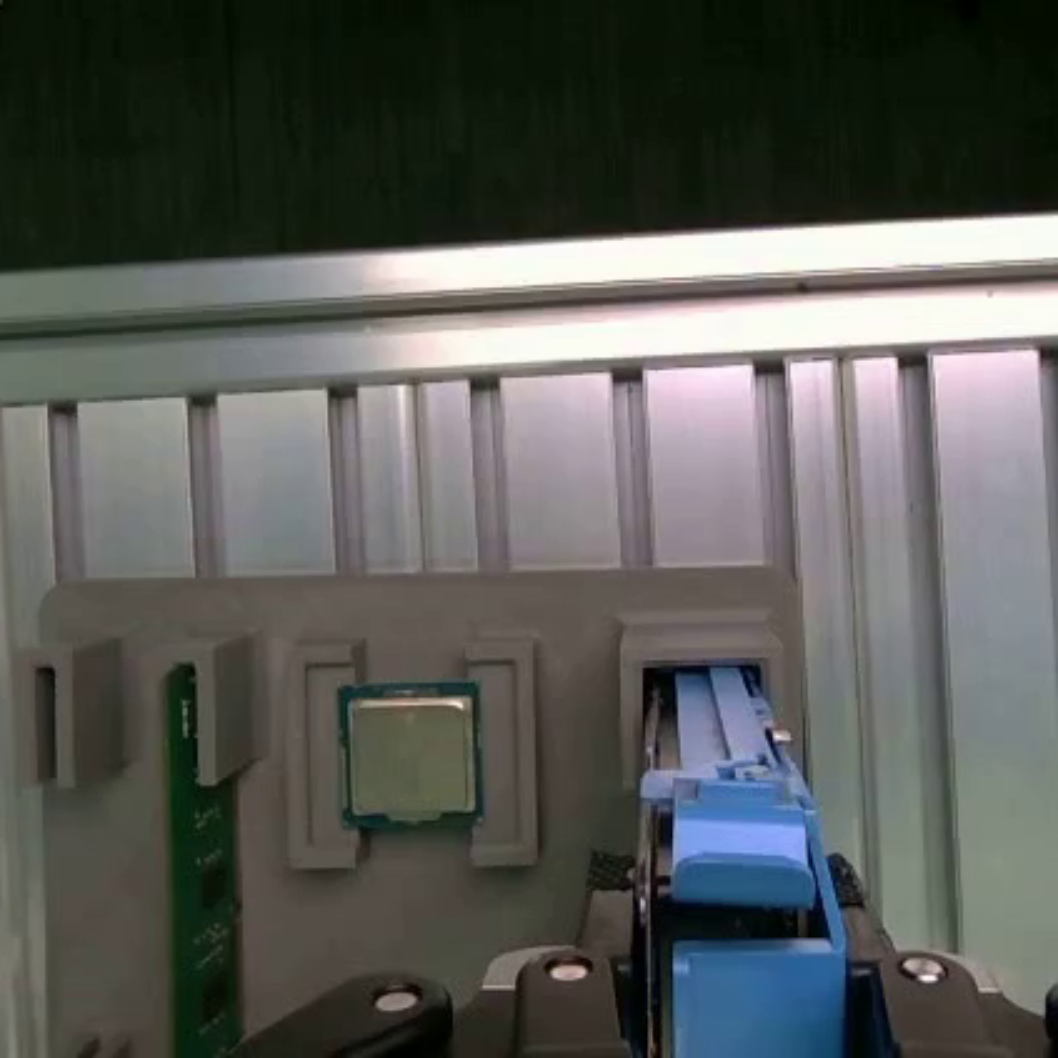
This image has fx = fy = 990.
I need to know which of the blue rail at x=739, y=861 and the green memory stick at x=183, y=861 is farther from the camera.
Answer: The green memory stick.
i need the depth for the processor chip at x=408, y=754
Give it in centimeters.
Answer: About 25.4 centimeters.
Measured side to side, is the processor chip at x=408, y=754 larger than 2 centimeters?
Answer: Yes.
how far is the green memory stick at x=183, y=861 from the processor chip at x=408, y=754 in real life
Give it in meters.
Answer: About 0.060 meters.
